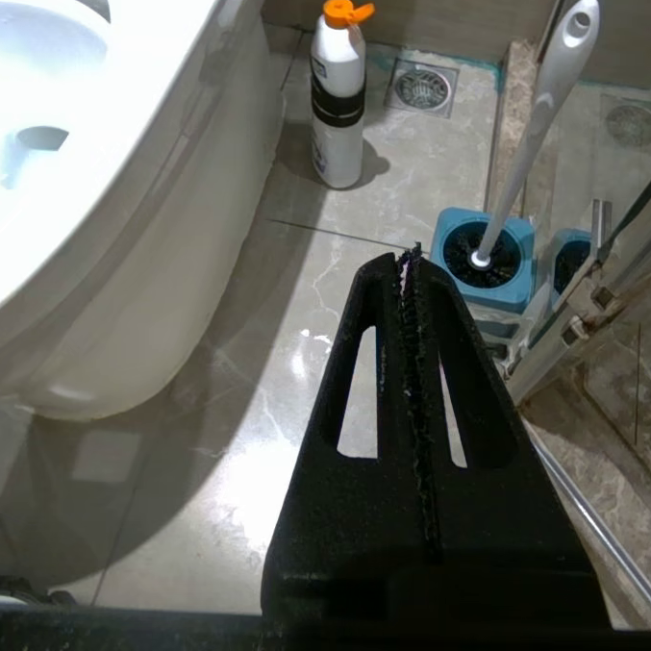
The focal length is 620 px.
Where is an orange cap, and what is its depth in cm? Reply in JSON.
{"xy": [342, 14], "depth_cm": 58.8}
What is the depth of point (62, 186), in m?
0.34
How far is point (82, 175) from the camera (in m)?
0.35
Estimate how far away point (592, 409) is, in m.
0.64
